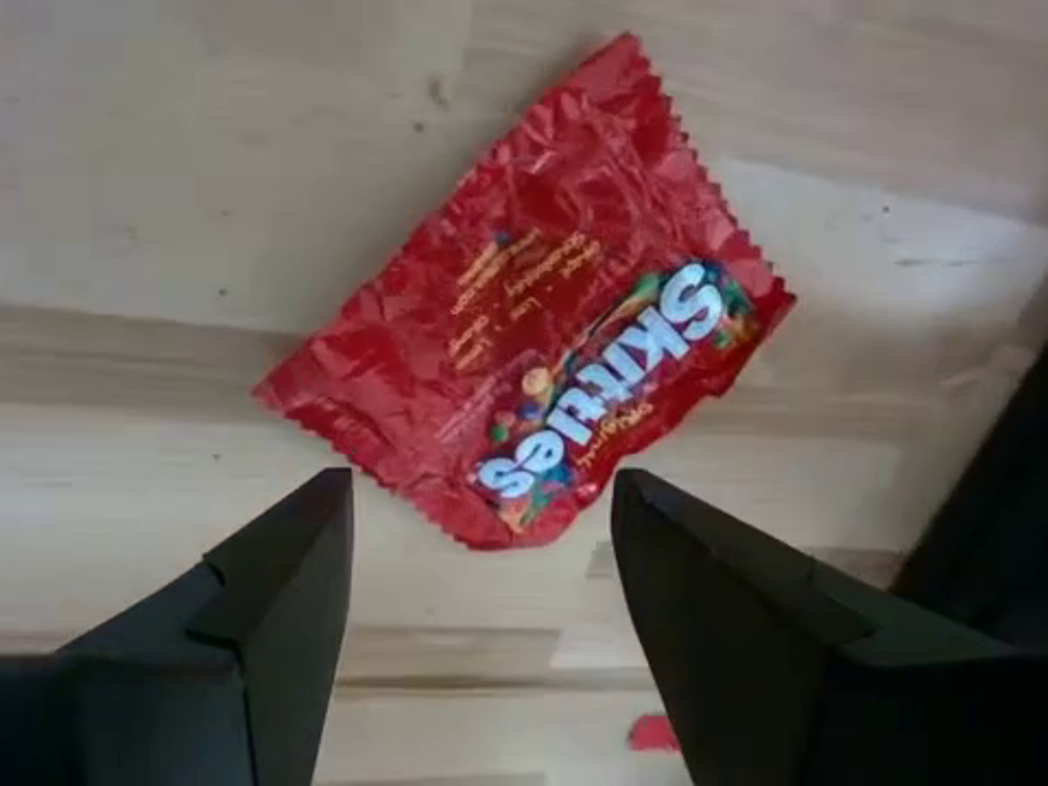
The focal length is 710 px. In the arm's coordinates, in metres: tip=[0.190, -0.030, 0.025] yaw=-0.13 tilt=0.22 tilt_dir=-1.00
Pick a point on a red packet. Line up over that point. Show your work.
Red packet: at (531, 398)
Spot straight below the gripper: (472, 418)
Offset right in the picture ≈ 0.012 m
Offset up in the picture ≈ 0.003 m
Picture right, in the arm's axes = (cos(yaw), sin(yaw)) = (cos(-0.13), sin(-0.13)) = (0.992, -0.130)
Picture up, in the arm's axes = (-sin(yaw), cos(yaw)) = (0.130, 0.992)
Move = offset right × picture right + offset up × picture up = 0.012 × (0.992, -0.130) + 0.003 × (0.130, 0.992) = (0.012, 0.001) m
New position = tip + move = (0.190, -0.030) + (0.012, 0.001) = (0.202, -0.029) m
Distance to move = √(0.012² + 0.001²) = 0.012 m
Lined up already (within 0.02 m)? 0.012 < 0.02, so yes
